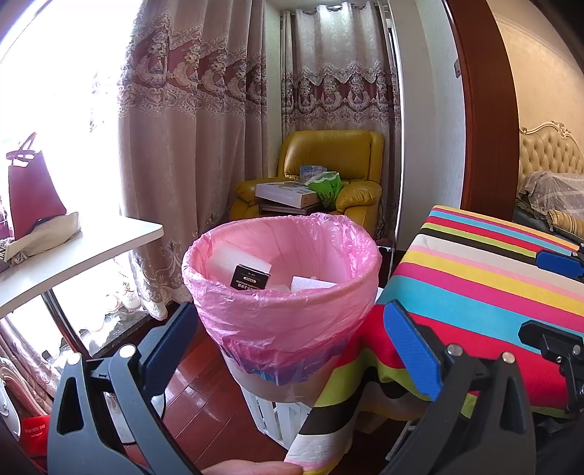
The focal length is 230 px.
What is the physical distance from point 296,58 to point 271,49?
29.7 centimetres

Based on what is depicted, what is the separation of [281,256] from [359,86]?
6.187 feet

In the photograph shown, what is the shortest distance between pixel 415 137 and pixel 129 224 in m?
1.799

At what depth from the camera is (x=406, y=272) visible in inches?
10.81

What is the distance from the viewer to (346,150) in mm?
1567

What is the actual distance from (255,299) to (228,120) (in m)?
1.496

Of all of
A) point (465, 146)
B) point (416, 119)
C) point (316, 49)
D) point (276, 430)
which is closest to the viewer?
point (276, 430)

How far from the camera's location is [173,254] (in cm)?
103.7

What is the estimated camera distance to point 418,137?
1378 millimetres

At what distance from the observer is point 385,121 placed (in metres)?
1.557

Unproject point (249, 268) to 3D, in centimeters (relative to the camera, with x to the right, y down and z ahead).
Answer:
(-5.4, 3.3, 27.3)

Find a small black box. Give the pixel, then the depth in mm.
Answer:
(249, 278), 260 mm

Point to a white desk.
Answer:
[77, 256]

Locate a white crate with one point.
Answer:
[277, 417]

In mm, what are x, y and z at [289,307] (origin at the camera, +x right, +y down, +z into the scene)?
(-3, 53, 172)

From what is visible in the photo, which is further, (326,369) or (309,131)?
(309,131)

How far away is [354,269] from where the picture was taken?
0.981ft

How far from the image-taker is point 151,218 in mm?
906

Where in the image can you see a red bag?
[31,194]

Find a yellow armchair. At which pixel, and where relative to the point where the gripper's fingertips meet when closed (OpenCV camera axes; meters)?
(344, 149), offset (0.387, -0.724, 1.446)

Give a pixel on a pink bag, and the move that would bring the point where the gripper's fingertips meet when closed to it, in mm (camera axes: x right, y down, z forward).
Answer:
(288,311), offset (-3, 21, 41)

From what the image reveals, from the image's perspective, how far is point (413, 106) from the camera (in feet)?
4.256

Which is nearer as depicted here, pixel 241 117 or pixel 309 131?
pixel 241 117
